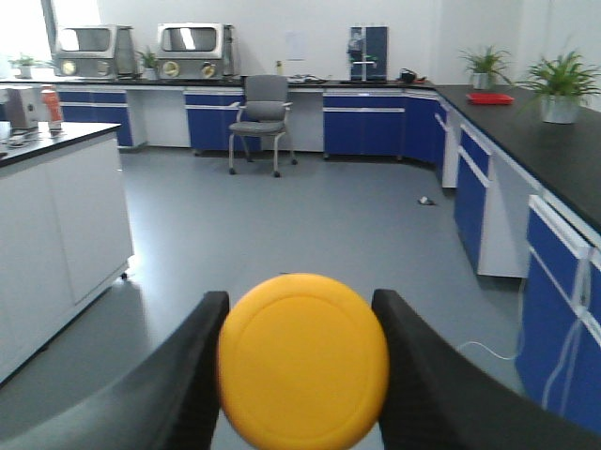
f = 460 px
> Of the yellow-capped switch seen at [303, 361] and the surface at [493, 125], which is a longer way from the camera?
the surface at [493, 125]
> Give an estimate of the distance between the surface at [103, 241] and the surface at [470, 138].
~195.8 centimetres
> At what distance from the camera does the surface at [470, 138] appear?
~253.0 centimetres
> Which has the larger distance to the camera, the surface at [103, 241] or the surface at [426, 334]?
the surface at [103, 241]
